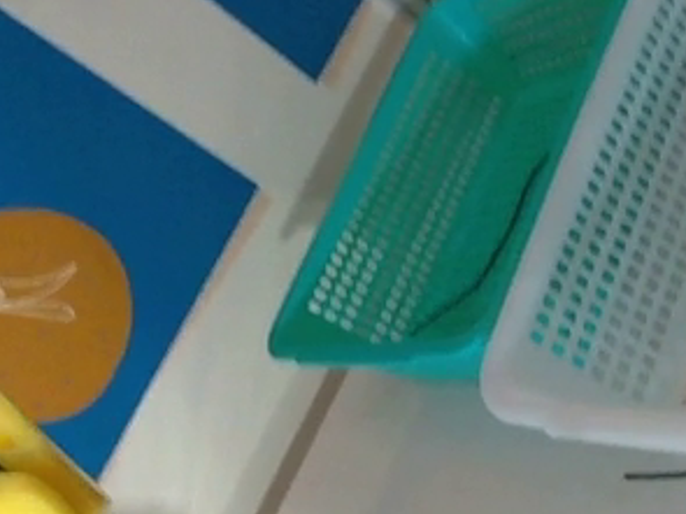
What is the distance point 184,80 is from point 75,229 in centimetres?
15.2

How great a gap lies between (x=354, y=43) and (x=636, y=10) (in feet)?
1.228

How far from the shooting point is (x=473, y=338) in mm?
486

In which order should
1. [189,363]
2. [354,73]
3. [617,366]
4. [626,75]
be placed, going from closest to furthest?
1. [617,366]
2. [626,75]
3. [189,363]
4. [354,73]

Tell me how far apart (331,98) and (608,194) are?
40.5 cm

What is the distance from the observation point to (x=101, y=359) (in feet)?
2.473

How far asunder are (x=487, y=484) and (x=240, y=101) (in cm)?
41.0

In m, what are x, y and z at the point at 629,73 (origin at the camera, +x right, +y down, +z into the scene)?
(0.164, -0.105, 0.519)

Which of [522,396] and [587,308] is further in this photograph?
[587,308]

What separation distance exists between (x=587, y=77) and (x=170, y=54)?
0.384 meters

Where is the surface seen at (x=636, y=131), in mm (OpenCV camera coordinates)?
(167, -72, 514)

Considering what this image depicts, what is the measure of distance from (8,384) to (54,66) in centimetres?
24.3

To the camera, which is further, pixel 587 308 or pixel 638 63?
pixel 638 63

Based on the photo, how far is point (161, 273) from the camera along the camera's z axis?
2.559ft

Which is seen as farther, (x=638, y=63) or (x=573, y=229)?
(x=638, y=63)

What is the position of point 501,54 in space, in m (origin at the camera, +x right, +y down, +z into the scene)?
(0.135, -0.171, 0.786)

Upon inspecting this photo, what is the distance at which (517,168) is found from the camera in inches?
29.16

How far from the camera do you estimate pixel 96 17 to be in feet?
2.503

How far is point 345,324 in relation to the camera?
27.95 inches

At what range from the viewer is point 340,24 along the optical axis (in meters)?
0.864

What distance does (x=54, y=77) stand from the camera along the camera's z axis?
74.6 cm

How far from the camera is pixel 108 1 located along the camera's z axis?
767mm

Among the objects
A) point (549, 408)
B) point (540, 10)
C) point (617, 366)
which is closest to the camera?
point (549, 408)
